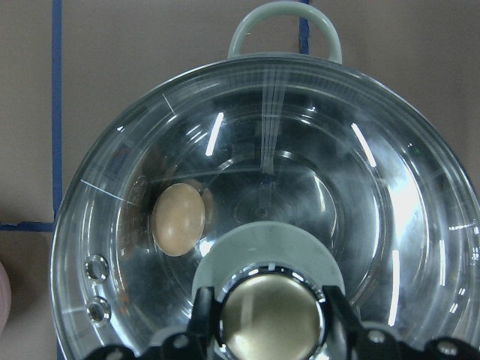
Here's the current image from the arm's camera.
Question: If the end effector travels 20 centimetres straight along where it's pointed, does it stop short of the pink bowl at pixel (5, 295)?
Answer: no

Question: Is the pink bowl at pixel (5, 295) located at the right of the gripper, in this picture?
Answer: no

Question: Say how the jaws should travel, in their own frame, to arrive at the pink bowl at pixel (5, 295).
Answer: left 23.0 centimetres, down 6.3 centimetres and forward 15.3 centimetres

